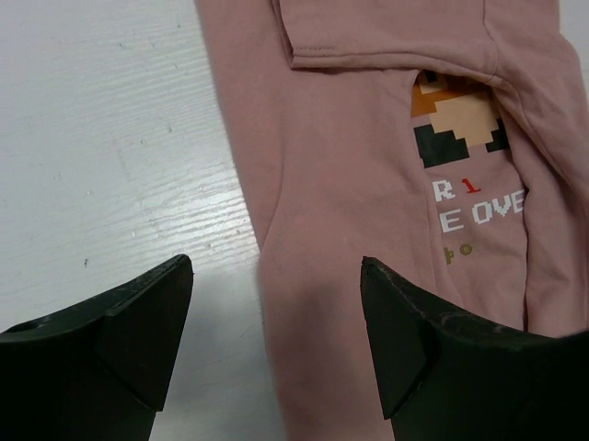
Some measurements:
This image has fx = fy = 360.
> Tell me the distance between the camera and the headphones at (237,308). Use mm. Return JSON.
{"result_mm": null}
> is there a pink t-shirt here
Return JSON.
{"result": true}
